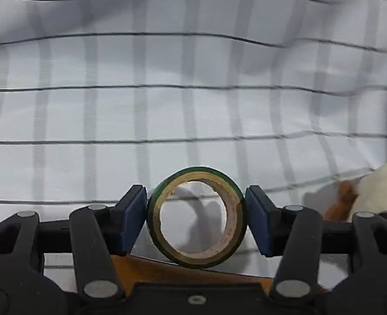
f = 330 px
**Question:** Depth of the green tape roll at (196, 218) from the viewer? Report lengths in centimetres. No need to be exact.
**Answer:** 20

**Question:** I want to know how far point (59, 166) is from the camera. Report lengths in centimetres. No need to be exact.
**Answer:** 21

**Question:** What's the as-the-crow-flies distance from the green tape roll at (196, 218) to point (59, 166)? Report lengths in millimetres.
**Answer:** 99

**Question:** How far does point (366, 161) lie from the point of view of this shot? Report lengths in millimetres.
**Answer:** 250

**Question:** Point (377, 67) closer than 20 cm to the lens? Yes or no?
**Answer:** No.

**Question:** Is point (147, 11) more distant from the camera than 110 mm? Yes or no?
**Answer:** Yes.

